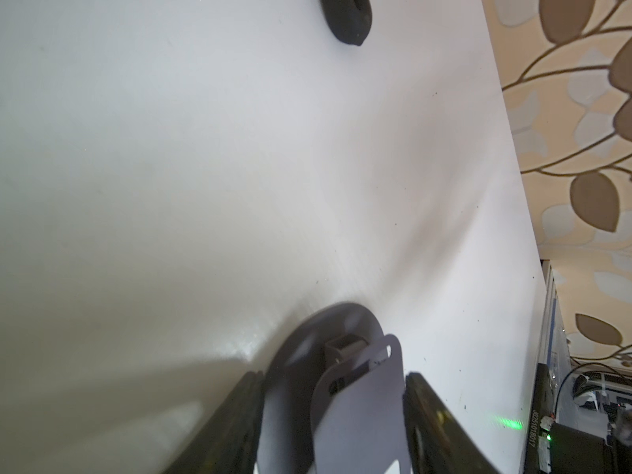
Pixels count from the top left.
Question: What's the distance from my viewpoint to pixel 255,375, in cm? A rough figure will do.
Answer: approximately 9 cm

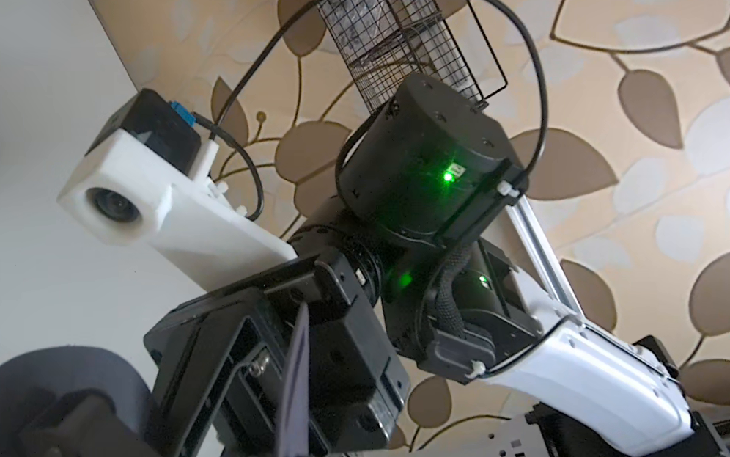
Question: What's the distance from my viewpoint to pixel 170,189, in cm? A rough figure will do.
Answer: approximately 18 cm

